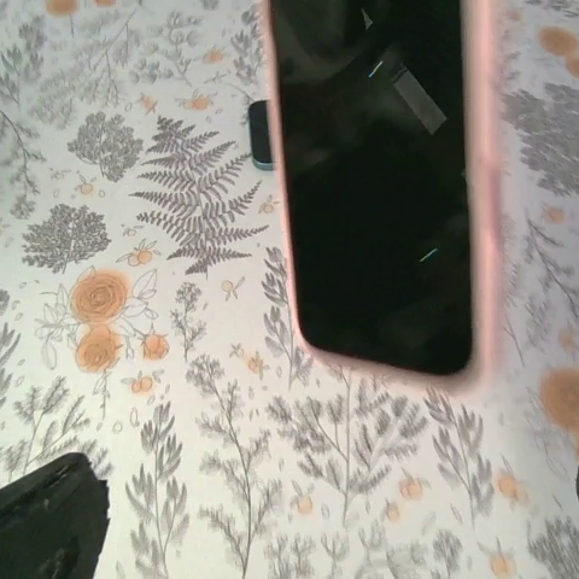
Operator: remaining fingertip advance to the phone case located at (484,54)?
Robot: That'd be 6.1 centimetres.
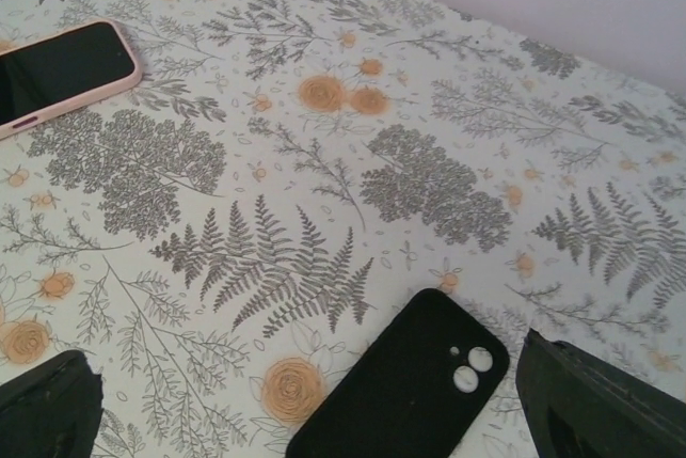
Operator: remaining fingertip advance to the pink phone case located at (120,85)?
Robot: That'd be 30.3 centimetres.
